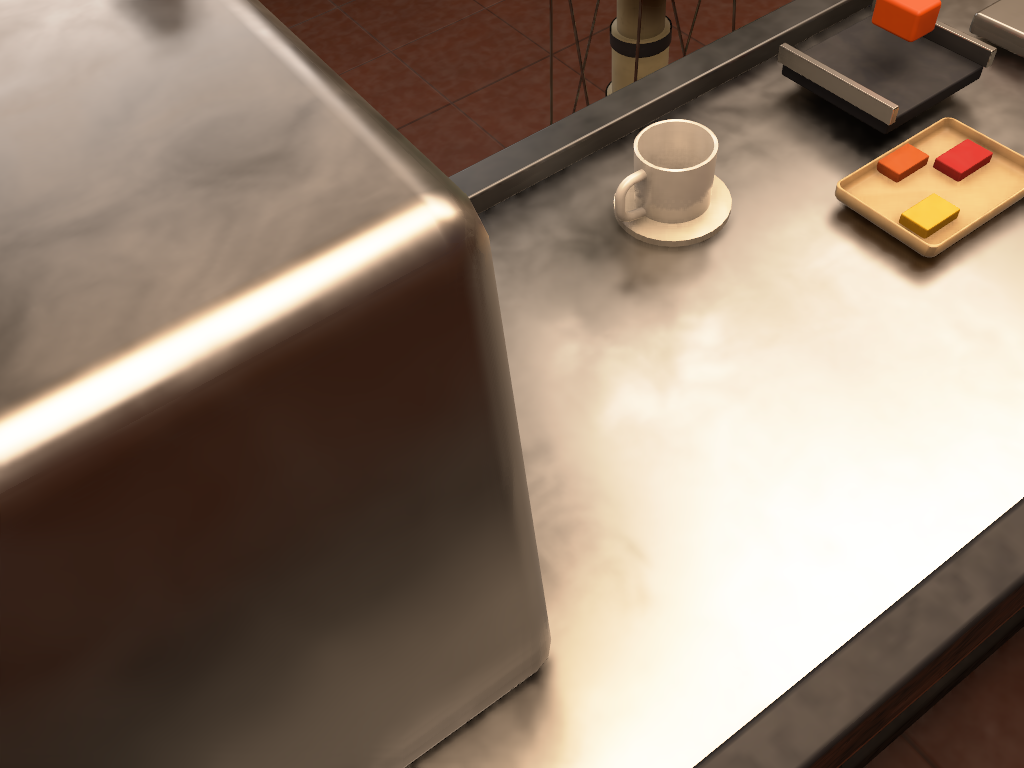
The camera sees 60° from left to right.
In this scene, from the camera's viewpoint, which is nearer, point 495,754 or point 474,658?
point 474,658

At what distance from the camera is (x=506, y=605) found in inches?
21.54

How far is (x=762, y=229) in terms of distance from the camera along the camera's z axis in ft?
3.107

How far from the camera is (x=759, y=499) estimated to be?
0.750 m

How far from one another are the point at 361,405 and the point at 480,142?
2.625 meters

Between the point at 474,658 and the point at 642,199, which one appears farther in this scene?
the point at 642,199

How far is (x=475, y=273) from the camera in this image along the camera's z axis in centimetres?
33.8

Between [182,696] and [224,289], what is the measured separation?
0.206 m

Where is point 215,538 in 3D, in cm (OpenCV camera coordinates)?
(-11.5, 6.0, 34.4)

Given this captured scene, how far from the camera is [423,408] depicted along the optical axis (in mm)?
369

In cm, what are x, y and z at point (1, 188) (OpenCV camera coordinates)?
(-20.2, -7.8, 35.1)

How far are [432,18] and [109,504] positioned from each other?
11.006 ft

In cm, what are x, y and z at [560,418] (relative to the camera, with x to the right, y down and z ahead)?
(4.5, 3.2, 82.1)

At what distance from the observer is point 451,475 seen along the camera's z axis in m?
0.415

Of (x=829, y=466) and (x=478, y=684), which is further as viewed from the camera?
(x=829, y=466)

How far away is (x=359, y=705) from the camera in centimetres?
51.6

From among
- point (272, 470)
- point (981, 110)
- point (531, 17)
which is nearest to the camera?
point (272, 470)

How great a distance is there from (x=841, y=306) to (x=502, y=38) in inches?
103.92

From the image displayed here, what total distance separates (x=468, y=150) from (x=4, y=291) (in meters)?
2.615

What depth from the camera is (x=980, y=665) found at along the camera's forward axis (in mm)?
1708

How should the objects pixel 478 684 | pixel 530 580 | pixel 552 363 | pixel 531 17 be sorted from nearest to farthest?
1. pixel 530 580
2. pixel 478 684
3. pixel 552 363
4. pixel 531 17

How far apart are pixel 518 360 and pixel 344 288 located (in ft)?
1.842

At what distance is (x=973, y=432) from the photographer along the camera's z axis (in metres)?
0.771
